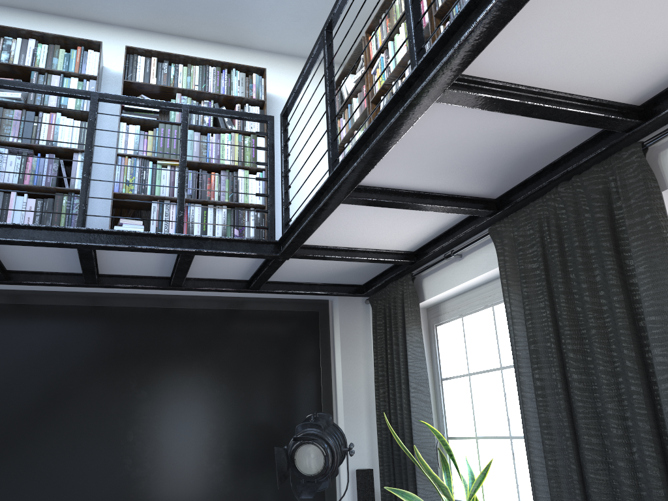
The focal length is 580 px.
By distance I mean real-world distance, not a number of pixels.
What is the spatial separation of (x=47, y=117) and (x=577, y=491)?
3685 mm

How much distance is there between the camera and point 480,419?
321 cm

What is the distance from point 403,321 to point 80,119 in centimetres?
258

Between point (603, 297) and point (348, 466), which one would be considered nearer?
point (603, 297)

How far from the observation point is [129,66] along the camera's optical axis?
13.7 ft

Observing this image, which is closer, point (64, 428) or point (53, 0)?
point (64, 428)

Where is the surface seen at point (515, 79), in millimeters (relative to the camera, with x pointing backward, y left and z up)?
(-1864, -584, 475)

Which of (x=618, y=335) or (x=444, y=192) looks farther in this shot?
(x=444, y=192)

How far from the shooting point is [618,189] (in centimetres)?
208

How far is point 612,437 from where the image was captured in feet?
6.53

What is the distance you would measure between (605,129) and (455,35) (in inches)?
31.1

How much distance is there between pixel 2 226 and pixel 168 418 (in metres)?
1.67

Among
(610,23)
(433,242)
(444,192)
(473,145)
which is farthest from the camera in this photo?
(433,242)

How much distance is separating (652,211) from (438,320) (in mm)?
1871

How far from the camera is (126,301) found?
3.97m

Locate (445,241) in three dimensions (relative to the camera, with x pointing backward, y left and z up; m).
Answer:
(-3.32, -0.64, -0.08)

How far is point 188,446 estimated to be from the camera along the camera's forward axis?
381 centimetres

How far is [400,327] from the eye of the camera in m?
3.64

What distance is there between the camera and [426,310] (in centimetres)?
385

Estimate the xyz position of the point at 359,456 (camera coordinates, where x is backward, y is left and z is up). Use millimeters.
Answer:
(-4039, -175, -1600)

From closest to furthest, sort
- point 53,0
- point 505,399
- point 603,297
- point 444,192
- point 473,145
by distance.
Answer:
point 603,297, point 473,145, point 444,192, point 505,399, point 53,0

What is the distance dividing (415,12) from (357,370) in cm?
292

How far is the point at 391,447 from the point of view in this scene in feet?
11.9
